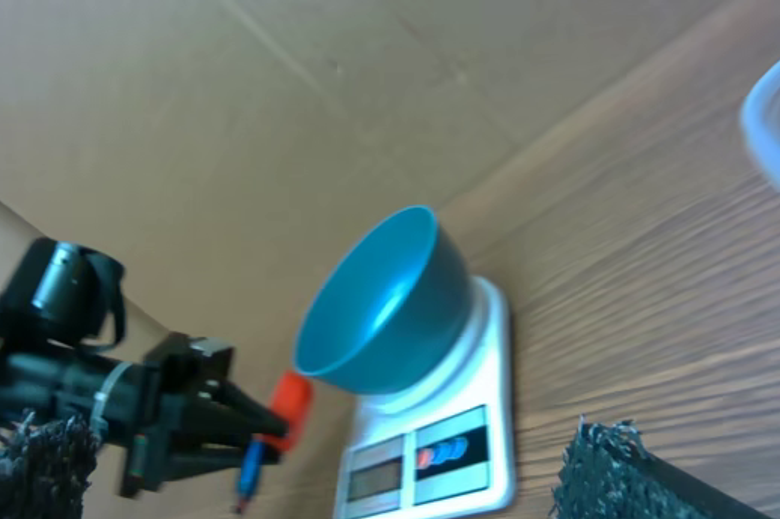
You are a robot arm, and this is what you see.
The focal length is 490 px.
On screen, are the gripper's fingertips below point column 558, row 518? no
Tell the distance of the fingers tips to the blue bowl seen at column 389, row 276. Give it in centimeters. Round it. 37
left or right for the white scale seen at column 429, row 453 right
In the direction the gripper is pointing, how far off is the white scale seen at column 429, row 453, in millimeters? 181
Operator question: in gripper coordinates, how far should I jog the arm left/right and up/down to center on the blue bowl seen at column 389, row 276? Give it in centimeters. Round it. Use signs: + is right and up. (5, -13)
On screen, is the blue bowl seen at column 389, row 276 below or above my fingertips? above
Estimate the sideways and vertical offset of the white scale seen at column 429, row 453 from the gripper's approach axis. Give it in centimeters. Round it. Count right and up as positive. (6, -18)
